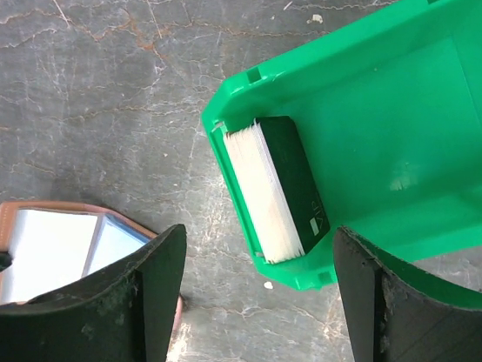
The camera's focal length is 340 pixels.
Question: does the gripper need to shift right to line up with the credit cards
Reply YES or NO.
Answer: YES

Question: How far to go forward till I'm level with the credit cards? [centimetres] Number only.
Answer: 5

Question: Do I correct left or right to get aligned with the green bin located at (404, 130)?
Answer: right

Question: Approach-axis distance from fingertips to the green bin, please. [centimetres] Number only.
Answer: 10

